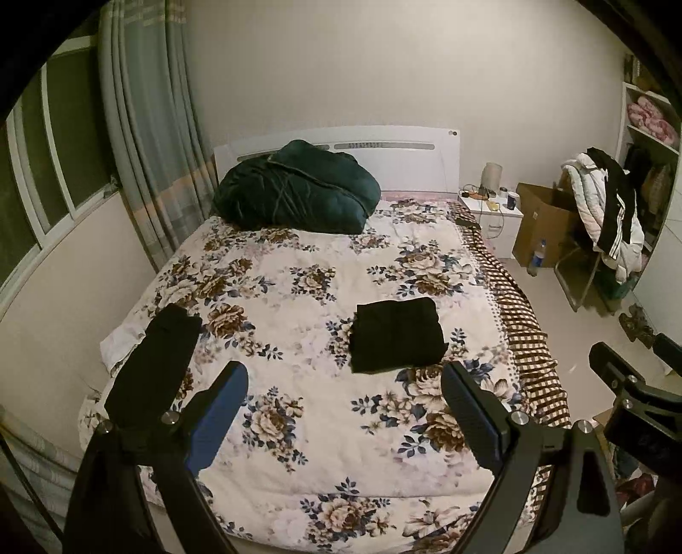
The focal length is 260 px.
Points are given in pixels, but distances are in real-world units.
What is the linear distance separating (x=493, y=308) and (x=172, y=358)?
114.6cm

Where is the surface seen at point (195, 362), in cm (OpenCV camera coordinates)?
(-49.4, 24.7, 76.0)

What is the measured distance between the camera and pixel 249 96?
1.379m

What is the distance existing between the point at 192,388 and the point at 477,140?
2.173m

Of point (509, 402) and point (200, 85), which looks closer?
point (509, 402)

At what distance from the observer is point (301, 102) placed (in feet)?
4.674

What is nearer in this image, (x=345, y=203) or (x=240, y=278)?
(x=240, y=278)

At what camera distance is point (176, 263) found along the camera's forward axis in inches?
46.76

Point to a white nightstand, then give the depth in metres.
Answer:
(495, 217), 1.538 metres

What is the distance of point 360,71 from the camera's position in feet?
4.146

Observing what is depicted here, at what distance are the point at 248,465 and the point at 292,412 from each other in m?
0.197

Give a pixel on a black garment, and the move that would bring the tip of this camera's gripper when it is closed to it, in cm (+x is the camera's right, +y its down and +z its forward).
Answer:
[397, 335], offset (17.5, 11.2, 67.4)

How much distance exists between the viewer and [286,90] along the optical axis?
4.487ft

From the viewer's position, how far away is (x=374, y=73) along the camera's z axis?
126.5cm

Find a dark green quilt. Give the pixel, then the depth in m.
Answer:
(299, 189), 1.288 m

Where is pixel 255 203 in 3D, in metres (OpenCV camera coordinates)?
(-0.462, -0.454, 1.285)

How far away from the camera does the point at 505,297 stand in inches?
34.34

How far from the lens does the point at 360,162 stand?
165.1 cm

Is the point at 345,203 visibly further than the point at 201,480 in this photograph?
Yes

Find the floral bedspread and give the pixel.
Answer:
(307,298)

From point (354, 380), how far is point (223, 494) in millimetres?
497
